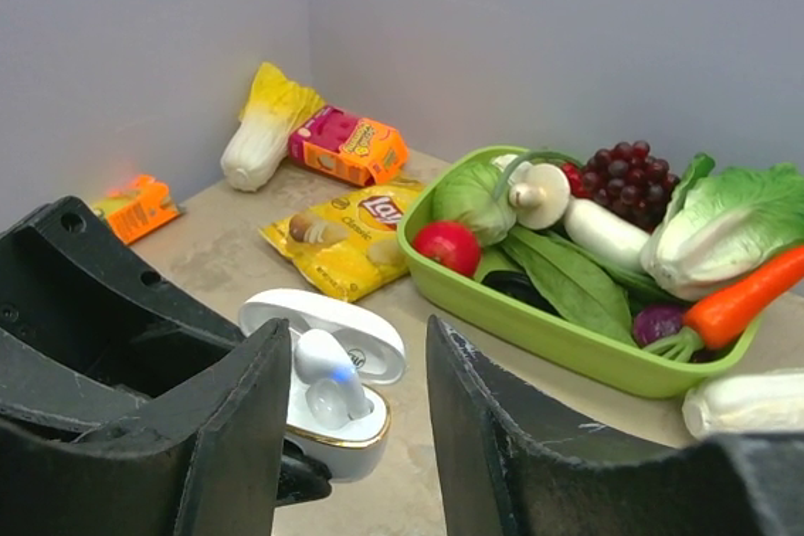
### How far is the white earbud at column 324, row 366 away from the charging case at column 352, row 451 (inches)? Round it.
1 inch

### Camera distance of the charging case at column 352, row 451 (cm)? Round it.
15 centimetres

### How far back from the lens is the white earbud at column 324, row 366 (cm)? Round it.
15 centimetres

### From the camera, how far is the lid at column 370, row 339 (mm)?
160 millimetres

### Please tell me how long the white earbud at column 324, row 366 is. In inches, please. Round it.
1 inch

